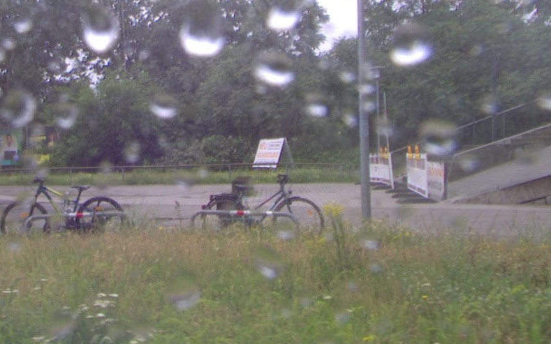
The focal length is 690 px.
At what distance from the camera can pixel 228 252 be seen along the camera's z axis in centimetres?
720

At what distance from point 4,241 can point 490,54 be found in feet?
121

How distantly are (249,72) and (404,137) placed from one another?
10101 mm

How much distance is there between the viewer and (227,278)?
6.24 meters

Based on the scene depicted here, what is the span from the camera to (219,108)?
44738 millimetres

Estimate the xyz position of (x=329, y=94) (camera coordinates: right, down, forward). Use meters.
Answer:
(3.17, -4.65, 44.61)

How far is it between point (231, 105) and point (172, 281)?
1419 inches

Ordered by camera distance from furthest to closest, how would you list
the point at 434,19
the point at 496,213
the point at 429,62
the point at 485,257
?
1. the point at 434,19
2. the point at 429,62
3. the point at 496,213
4. the point at 485,257

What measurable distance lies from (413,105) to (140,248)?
3611cm

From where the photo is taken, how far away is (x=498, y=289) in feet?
18.3

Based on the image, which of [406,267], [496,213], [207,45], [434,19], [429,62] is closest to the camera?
[406,267]

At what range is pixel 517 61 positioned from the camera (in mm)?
40633

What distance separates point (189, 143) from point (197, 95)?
14.5 ft

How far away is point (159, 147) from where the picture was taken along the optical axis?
1695 inches

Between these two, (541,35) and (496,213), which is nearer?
(496,213)

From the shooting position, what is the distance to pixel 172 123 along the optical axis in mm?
43921

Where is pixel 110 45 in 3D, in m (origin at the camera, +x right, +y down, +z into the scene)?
(-15.85, -11.85, 64.73)

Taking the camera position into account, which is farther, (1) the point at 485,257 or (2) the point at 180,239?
(2) the point at 180,239

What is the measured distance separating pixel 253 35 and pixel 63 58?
44.6 ft

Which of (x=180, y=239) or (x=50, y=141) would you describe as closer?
(x=180, y=239)

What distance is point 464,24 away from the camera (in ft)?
138

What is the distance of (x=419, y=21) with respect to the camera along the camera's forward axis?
4545 centimetres

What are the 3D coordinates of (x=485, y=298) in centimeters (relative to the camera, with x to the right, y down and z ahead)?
(145, 87, 531)
